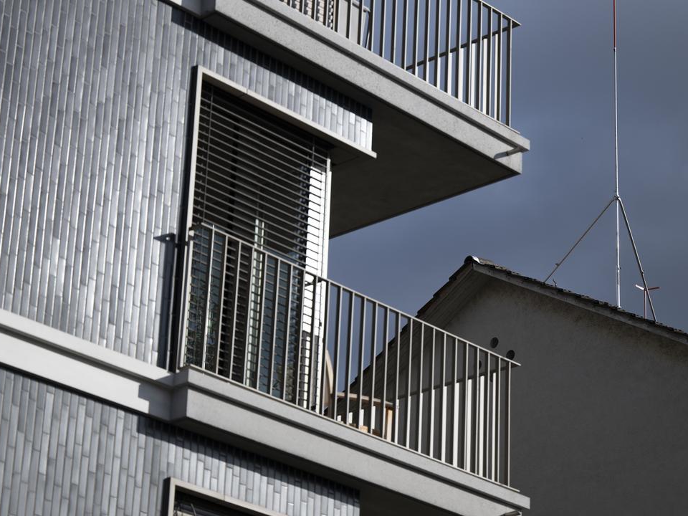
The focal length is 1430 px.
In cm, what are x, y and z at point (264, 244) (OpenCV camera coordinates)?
(-70, -12, 1263)

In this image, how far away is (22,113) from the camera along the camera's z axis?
1058cm

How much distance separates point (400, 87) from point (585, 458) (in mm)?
9978

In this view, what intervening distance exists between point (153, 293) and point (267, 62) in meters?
2.74

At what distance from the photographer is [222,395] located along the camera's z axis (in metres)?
10.9

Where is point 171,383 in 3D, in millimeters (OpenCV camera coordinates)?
(-1301, 949, 10767)

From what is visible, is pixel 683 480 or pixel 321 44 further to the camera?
pixel 683 480

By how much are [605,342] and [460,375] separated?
8.03ft

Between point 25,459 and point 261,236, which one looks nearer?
point 25,459

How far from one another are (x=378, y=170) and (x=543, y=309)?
9591mm

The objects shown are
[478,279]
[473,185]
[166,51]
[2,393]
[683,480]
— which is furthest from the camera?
[478,279]

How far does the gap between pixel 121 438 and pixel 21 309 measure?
121cm

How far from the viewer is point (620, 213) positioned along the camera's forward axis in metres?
23.5

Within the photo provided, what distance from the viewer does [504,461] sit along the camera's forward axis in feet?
44.5

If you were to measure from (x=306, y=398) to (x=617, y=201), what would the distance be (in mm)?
12529

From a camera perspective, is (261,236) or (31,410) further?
(261,236)

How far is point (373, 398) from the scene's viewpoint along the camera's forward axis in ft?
40.8

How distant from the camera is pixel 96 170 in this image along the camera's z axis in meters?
11.0

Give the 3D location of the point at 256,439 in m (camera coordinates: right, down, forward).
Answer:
(-0.68, 1.40, 11.02)

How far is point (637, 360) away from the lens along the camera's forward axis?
21621 millimetres

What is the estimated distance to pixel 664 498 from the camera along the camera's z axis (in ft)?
67.2

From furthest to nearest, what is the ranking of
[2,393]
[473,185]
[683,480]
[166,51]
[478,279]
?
[478,279] > [683,480] > [473,185] > [166,51] > [2,393]

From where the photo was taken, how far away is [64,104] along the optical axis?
10916 mm
